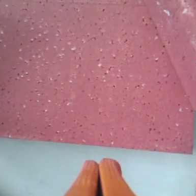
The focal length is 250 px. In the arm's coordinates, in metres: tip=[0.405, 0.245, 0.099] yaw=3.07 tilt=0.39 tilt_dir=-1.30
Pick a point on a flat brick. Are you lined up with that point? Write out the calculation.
Flat brick: at (67, 76)
Going straight down, the gripper lands at: (115, 147)
Error right in the picture ≈ -0.035 m
Error up in the picture ≈ 0.059 m
Picture right, in the arm's axes = (cos(yaw), sin(yaw)) = (cos(3.07), sin(3.07)) = (-0.997, 0.072)
Picture up, in the arm's axes = (-sin(yaw), cos(yaw)) = (-0.072, -0.997)
Move = error right × picture right + error up × picture up = -0.035 × (-0.997, 0.072) + 0.059 × (-0.072, -0.997) = (0.031, -0.061) m
Target = tip + move = (0.405, 0.245) + (0.031, -0.061) = (0.436, 0.184) m
Length of the move = √(0.031² + (-0.061)²) = 0.068 m
Lined up (within 0.02 m)? 0.068 ≥ 0.02, so no
